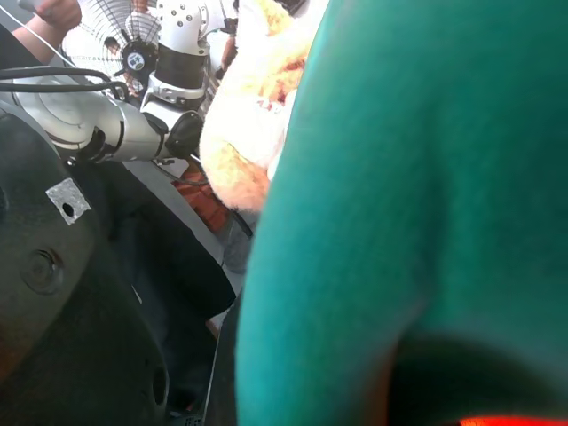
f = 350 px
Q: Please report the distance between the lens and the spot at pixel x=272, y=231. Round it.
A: It's about 6 cm away.
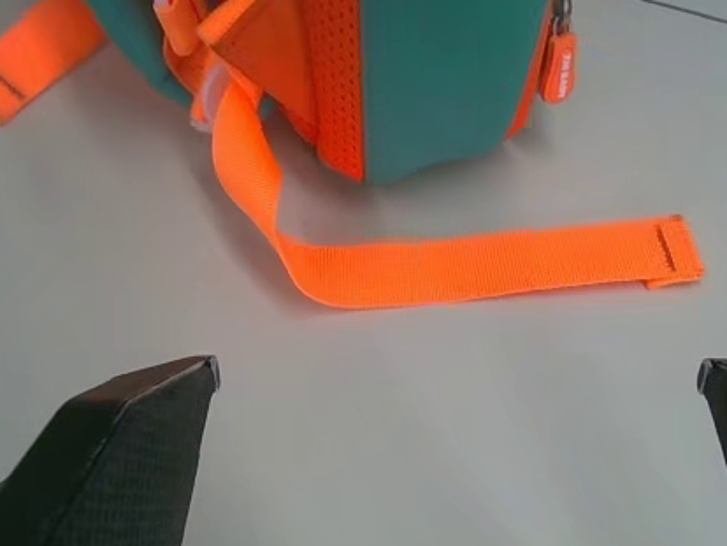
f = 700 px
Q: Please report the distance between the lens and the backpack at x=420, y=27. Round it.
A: It's about 17 cm away.
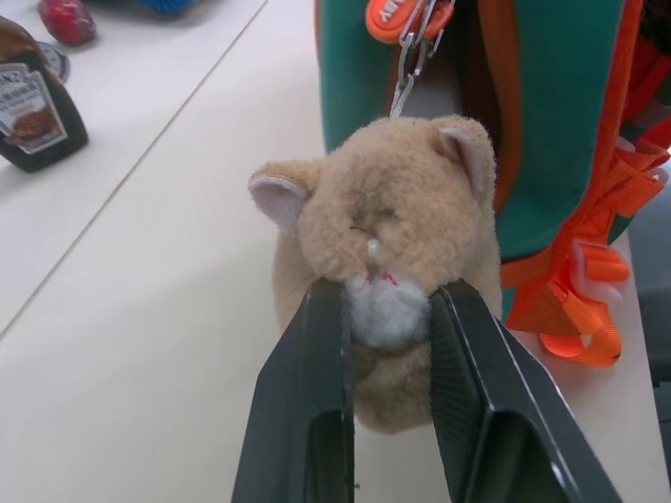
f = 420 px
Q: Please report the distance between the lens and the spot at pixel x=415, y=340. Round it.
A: It's about 8 cm away.
